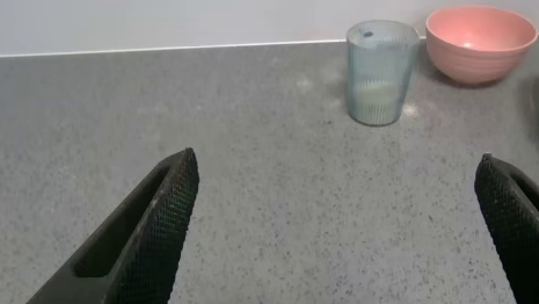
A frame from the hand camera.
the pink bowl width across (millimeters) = 134
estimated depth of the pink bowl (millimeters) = 566
